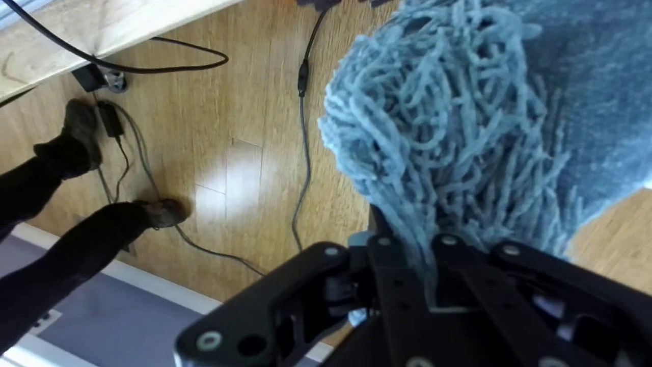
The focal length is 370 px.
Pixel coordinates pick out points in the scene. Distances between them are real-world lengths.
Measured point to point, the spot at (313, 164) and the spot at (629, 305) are 117 centimetres apart.
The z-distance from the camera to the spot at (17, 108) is 173 centimetres.
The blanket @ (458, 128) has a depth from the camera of 14 centimetres.
